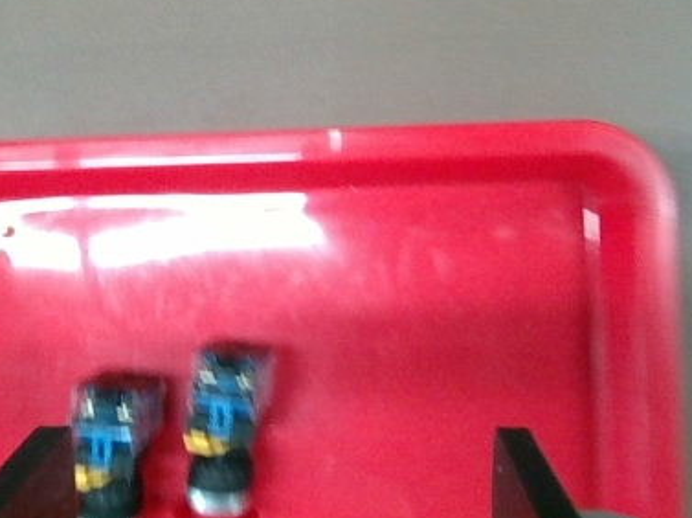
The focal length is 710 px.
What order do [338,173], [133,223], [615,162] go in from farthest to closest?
[133,223]
[338,173]
[615,162]

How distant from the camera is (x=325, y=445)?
1.091ft

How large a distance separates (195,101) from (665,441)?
249 mm

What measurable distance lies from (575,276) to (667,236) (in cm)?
4.5

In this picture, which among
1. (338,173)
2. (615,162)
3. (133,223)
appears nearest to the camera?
(615,162)

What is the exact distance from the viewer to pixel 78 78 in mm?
326

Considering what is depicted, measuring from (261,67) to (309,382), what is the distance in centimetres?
14.7

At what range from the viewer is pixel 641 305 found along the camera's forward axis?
11.68 inches

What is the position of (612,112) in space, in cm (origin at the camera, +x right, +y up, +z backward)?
(11.9, 6.5, -31.6)

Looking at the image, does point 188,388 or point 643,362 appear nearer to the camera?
point 643,362

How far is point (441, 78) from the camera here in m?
0.32

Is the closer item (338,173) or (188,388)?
(338,173)

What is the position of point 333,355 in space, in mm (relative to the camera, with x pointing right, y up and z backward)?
(-6, -43, -329)

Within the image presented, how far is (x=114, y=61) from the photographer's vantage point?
1.065ft

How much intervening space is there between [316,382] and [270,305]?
4.1 cm

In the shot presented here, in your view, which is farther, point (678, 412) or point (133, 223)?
point (133, 223)

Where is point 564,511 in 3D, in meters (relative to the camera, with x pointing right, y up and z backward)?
(0.036, -0.041, -0.121)

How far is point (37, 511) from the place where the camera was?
0.444 feet

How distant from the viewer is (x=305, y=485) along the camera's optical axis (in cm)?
33.4

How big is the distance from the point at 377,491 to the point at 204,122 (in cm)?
18.7

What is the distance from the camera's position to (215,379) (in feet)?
0.99

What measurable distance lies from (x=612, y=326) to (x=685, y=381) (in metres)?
0.04

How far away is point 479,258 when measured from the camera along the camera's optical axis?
1.057 feet
